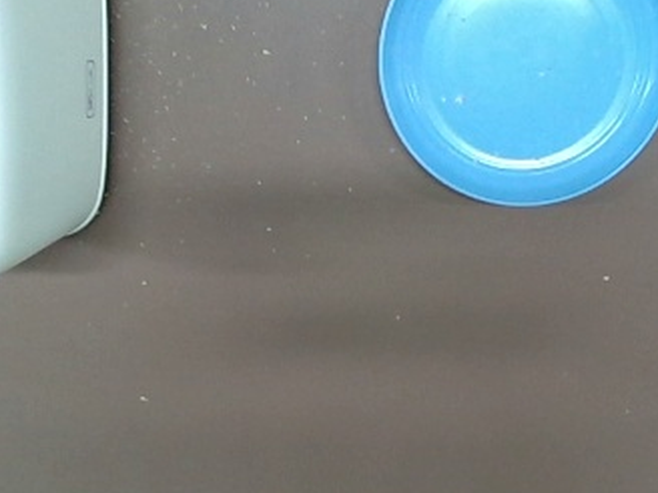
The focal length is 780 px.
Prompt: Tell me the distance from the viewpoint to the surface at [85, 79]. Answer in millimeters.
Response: 523 millimeters

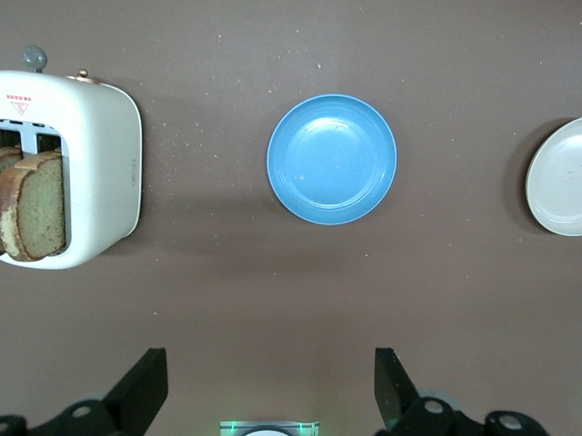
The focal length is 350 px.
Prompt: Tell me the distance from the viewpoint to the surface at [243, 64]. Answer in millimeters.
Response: 515 millimeters

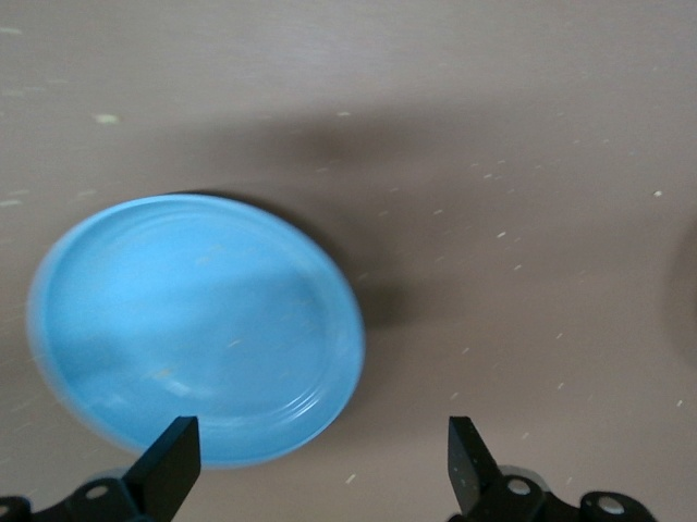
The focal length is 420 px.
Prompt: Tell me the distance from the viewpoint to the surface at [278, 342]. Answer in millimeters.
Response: 285 millimeters

